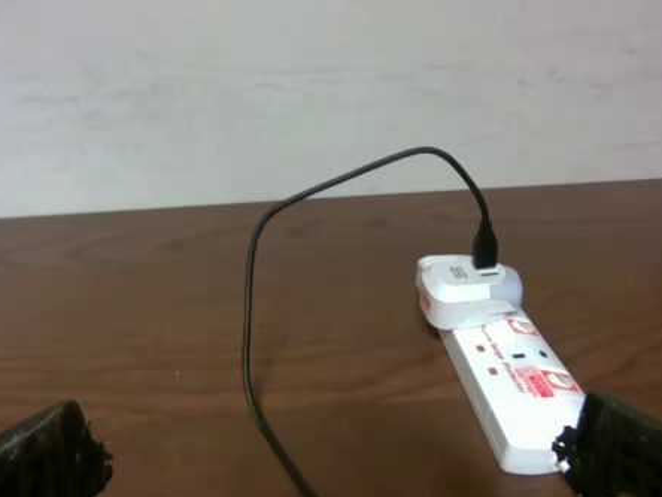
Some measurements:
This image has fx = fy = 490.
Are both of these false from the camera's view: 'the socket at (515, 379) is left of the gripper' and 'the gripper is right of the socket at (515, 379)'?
yes
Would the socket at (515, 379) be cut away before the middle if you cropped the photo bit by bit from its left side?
no
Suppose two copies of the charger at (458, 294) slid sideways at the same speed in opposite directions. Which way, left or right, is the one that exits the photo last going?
left
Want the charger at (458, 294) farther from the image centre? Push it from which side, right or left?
left
